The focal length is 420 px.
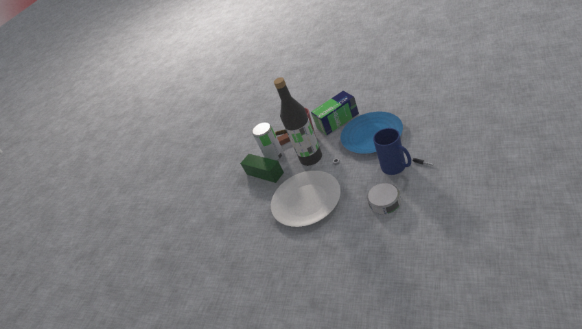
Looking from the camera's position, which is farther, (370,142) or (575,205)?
(370,142)

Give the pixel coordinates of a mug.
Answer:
[391, 151]

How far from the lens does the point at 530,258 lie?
34.47 inches

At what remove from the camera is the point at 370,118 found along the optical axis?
4.461ft

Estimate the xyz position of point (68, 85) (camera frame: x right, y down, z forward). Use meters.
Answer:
(-1.383, -0.494, 2.587)

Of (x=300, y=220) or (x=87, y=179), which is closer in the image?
(x=300, y=220)

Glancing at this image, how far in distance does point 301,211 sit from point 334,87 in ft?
1.973

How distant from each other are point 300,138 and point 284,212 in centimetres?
22.4

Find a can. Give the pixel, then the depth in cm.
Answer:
(383, 198), 107.6 cm

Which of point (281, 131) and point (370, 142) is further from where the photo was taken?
point (281, 131)

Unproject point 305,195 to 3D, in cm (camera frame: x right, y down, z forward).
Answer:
(4.1, 9.2, 122.1)

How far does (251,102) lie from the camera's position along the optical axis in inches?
67.21

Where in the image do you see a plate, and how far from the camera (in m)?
[365,130], 1.338 m

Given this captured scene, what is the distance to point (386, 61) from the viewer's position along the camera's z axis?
159.1 cm

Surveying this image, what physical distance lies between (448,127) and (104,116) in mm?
1651

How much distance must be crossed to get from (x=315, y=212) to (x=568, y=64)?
88.4cm

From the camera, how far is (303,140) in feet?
4.087

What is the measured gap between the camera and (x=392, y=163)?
1140mm

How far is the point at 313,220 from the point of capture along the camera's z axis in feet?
3.705

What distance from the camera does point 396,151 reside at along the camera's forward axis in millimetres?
1116
